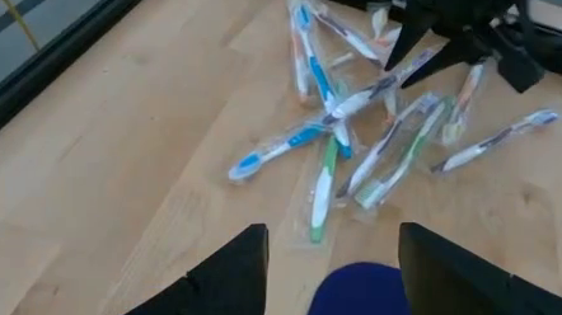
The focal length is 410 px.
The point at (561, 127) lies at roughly 0.44 m from the camera.
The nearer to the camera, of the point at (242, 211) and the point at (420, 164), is the point at (242, 211).
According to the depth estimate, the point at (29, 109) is 0.37 m from the camera.
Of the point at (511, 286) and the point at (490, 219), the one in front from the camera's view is the point at (511, 286).
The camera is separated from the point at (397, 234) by 0.34 m.
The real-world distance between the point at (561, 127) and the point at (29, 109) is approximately 0.54 m.
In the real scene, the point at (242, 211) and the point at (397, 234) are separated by 0.13 m, point to point.
